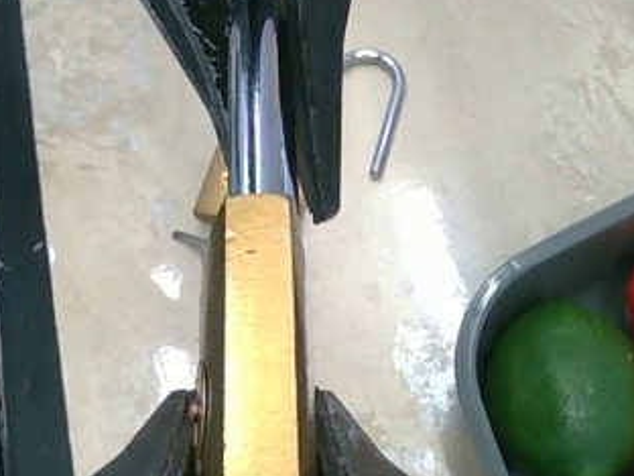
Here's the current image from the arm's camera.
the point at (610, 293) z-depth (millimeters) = 390
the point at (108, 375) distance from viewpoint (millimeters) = 415
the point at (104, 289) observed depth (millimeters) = 438
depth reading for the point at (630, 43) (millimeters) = 463
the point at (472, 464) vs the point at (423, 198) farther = point at (423, 198)
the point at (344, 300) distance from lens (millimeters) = 417
